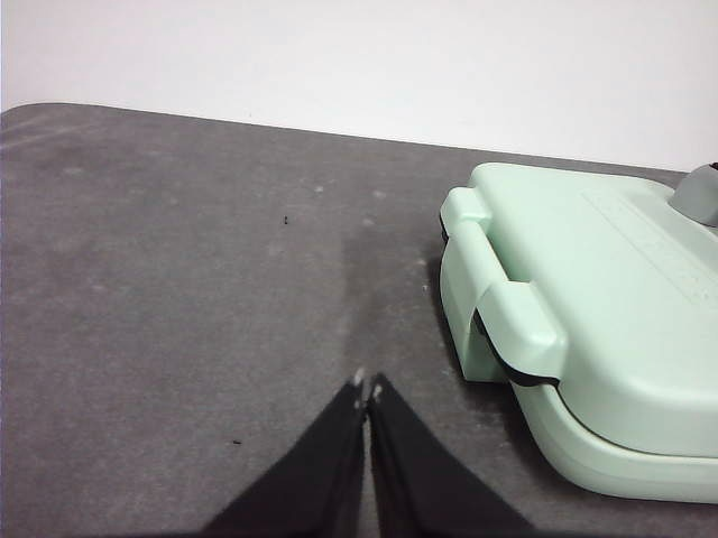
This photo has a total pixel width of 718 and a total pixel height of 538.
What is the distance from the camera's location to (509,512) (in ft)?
0.228

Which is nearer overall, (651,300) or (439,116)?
(651,300)

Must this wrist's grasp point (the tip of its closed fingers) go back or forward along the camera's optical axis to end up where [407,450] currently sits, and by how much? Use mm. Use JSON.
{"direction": "back", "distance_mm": 39}

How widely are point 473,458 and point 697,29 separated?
2.253 ft

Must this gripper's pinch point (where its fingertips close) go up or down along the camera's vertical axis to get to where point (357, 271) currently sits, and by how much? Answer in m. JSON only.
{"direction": "up", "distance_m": 0.028}

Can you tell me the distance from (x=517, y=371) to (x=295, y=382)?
12.5 cm

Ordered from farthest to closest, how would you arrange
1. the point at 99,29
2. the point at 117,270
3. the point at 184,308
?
the point at 99,29 > the point at 117,270 > the point at 184,308

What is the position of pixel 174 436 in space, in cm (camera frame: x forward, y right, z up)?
(24.9, -9.4, -8.1)

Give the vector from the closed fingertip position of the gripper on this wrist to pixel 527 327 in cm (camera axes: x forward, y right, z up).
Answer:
(10.7, 7.1, 0.3)

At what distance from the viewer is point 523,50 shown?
2.186ft

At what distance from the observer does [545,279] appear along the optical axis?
25.7 centimetres

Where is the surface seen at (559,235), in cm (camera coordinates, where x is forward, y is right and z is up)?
(29.5, 11.1, 1.9)

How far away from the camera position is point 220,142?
607mm

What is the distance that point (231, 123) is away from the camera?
67.7 cm

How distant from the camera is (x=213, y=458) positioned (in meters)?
0.241

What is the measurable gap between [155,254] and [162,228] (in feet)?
0.139

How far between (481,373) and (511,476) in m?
0.061

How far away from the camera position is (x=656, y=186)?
0.399 meters

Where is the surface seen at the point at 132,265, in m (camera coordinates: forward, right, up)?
(0.366, -0.168, 0.003)

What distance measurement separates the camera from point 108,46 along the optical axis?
0.627 m

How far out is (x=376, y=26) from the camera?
640 mm

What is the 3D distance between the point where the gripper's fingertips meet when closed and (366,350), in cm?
20.0

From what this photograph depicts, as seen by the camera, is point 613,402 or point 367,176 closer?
point 613,402

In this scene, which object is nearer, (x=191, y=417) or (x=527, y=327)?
(x=527, y=327)

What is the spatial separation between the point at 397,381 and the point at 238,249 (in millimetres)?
179

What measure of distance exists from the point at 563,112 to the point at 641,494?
601 millimetres

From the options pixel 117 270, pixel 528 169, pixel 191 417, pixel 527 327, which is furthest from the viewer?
pixel 528 169
